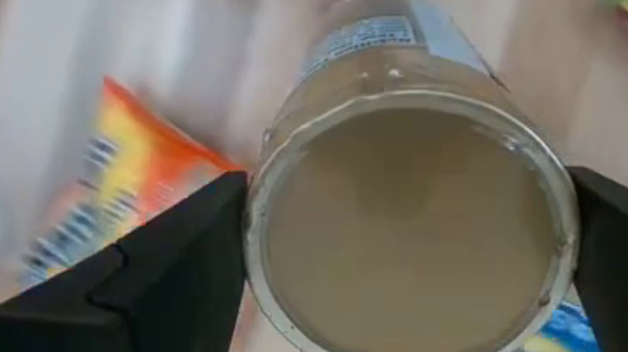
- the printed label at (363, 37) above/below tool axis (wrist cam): 2.4 cm up
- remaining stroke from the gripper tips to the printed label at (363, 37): 2.9 cm
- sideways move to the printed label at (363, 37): 0.9 cm to the left
